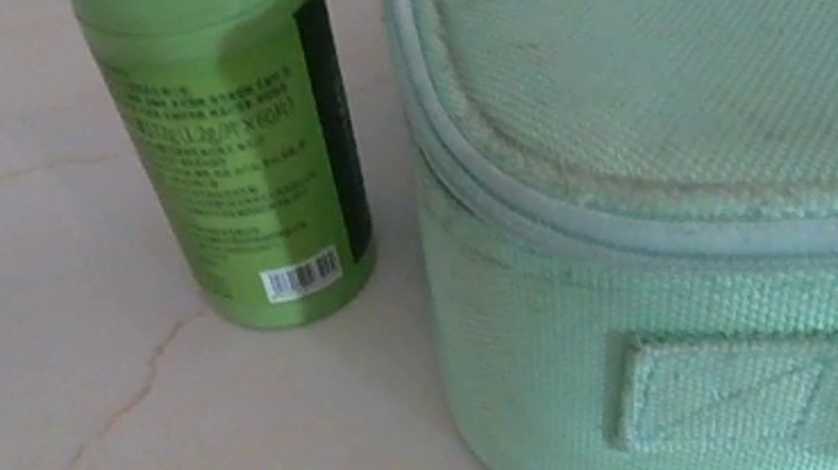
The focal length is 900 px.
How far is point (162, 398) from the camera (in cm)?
22.3
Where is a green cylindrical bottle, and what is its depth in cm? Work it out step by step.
Pixel: (216, 69)
Endpoints: (123, 118), (329, 29)
Size in the image = √((329 − 123)² + (118 − 29)²) = 224 px
True size ≈ 4.6 cm
Distance = focal length × true size ÷ size in the image = 900 × 4.6 ÷ 224 = 18.5 cm
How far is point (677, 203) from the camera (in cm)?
11.6
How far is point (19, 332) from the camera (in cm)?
24.6
